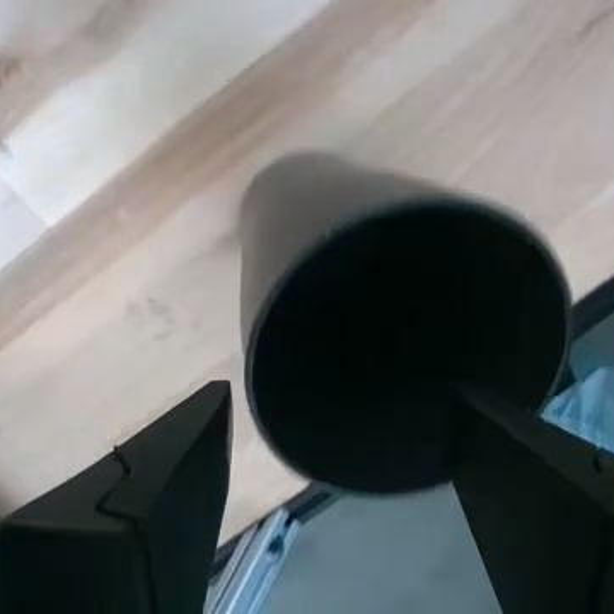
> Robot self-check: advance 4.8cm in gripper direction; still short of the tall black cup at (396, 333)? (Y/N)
Y.
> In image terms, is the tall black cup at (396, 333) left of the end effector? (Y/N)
N.
